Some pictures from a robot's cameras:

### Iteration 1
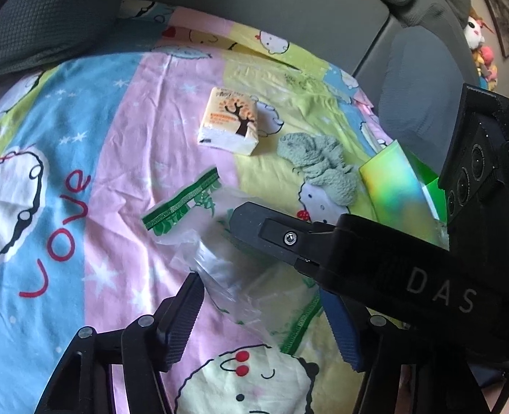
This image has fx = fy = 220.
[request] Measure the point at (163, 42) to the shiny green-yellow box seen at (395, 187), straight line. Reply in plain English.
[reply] Approximately 42.4 cm.
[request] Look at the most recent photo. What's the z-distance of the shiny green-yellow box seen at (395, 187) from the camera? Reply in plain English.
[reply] Somewhere near 22.4 cm.

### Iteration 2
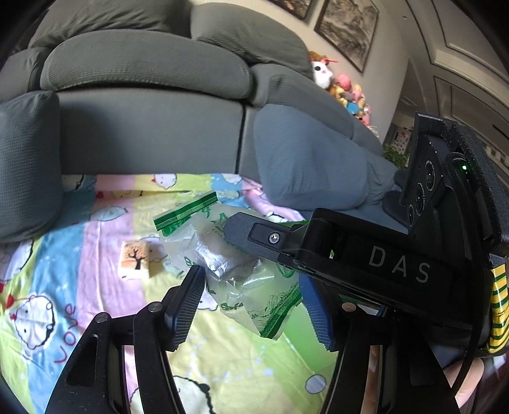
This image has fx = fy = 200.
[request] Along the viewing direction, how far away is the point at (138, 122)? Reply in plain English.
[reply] It's 44.1 cm away.
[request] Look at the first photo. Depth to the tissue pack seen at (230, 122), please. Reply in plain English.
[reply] Looks like 18.7 cm.
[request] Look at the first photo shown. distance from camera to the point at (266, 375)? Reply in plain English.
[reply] The depth is 11.8 cm.
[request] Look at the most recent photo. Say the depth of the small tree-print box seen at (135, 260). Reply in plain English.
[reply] The small tree-print box seen at (135, 260) sits about 27.0 cm away.
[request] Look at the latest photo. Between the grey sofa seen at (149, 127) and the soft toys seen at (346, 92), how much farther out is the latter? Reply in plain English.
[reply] Something like 48.4 cm.
